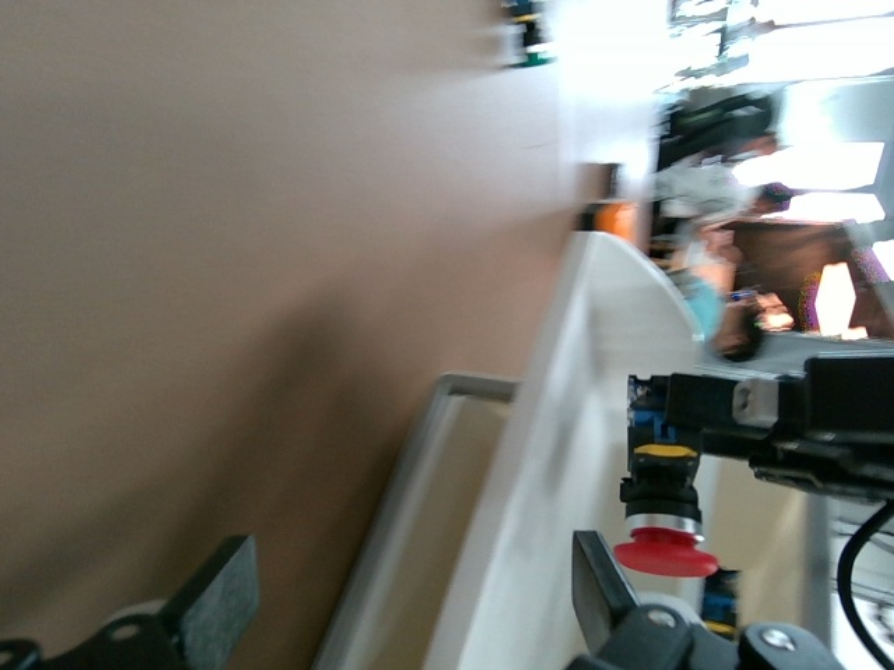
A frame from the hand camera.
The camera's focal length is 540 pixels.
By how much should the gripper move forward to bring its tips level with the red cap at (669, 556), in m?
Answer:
0.098 meters.
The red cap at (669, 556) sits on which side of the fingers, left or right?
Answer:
Right.
